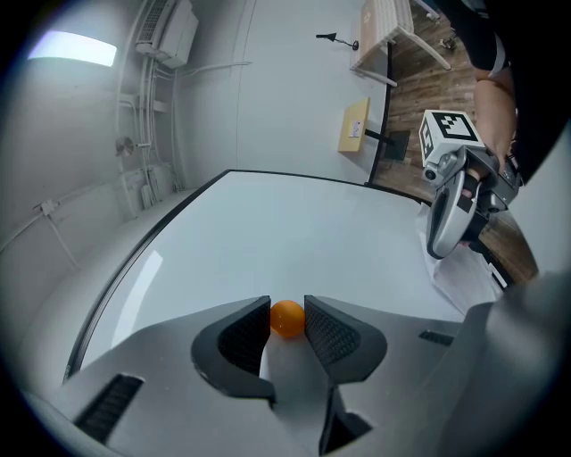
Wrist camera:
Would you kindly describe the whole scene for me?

A gripper at the bottom of the view holds a small orange ball above a white table with a dark edge. On the right, a person's arm is beside another gripper-like device with a black-and-white marker cube on it. Behind the table are pale walls, an air conditioner with pipes, a bright light and some light-coloured furniture on a wooden-looking floor.

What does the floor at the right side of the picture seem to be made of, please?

Wood, or a wood-look material

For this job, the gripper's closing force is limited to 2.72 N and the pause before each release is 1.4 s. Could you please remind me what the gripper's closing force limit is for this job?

The gripper's closing force is limited to 2.72 N.

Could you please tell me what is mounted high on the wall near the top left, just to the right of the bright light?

A white air conditioner unit

Point (338, 209) or the orange ball near (285, 319): which one is nearer the camera?

The orange ball near (285, 319) is in front.

So which is further, point (198, 141) or point (167, 259)?

Point (198, 141) is deeper.

how much further is point (334, 218) than point (259, 280) from the cam

Point (334, 218) is farther by 11.9 centimeters.

